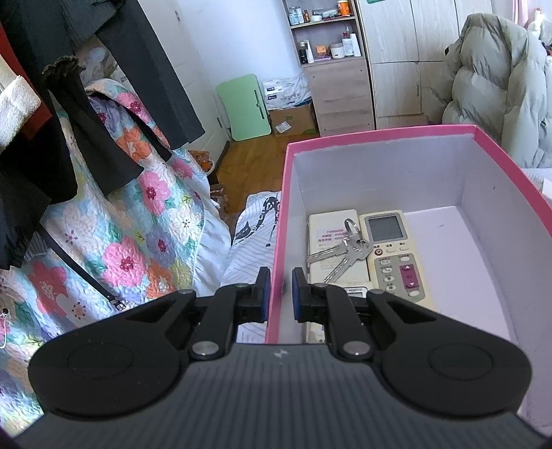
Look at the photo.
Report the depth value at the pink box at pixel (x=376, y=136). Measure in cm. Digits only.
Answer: 21.4
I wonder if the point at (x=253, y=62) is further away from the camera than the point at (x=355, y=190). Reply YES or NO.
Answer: YES.
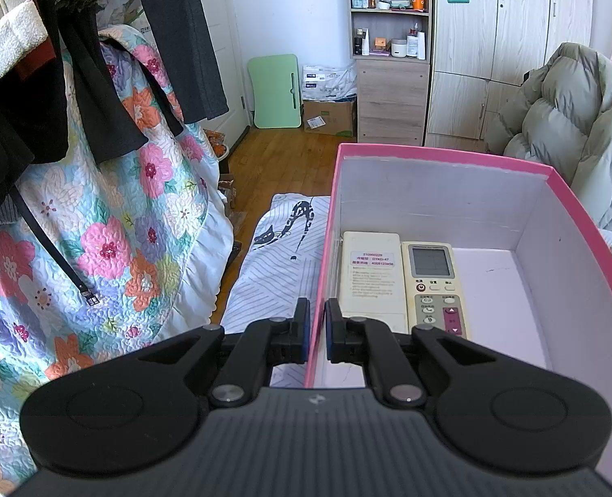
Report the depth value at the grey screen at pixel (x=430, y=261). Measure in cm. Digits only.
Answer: 25.6
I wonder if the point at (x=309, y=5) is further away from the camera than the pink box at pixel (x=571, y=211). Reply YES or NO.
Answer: YES.
